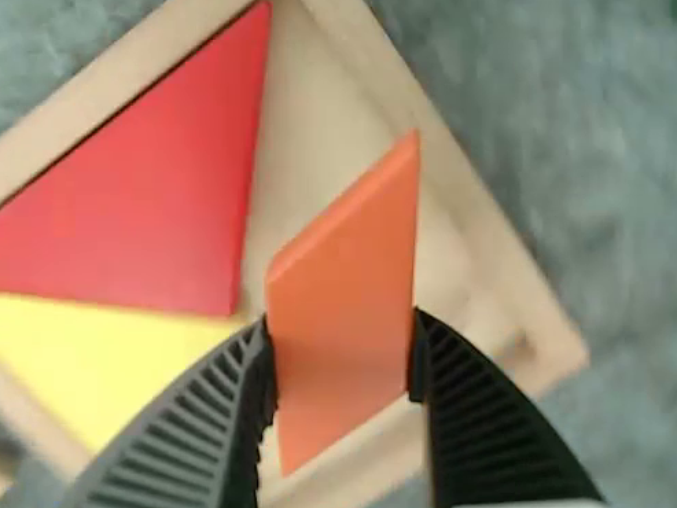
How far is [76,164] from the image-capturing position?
13.0 cm

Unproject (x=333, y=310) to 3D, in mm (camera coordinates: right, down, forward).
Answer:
(-1, 10, 111)

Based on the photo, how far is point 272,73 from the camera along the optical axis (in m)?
0.13

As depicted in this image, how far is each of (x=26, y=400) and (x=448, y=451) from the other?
0.11 m

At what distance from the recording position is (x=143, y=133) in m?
0.13

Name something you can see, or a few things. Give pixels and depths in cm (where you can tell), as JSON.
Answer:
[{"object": "square wooden tray", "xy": [357, 39], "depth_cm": 12.4}, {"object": "red triangle", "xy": [142, 203], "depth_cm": 13.2}, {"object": "orange parallelogram", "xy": [341, 261]}, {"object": "yellow triangle", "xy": [88, 357], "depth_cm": 14.3}]

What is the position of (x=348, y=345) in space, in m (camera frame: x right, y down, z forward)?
(0.002, 0.017, 0.116)

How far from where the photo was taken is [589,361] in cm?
15.3

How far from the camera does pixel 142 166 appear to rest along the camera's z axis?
0.426ft

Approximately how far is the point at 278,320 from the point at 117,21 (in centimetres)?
7.3

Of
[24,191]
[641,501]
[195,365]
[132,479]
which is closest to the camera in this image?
[132,479]

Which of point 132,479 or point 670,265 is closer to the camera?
point 132,479

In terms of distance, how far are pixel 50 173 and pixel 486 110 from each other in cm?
9.4

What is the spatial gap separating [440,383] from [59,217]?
8.6cm

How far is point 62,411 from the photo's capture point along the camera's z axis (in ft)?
0.49

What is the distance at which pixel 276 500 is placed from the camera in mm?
160

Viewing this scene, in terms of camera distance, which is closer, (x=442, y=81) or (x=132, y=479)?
(x=132, y=479)

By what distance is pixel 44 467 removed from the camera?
0.16m
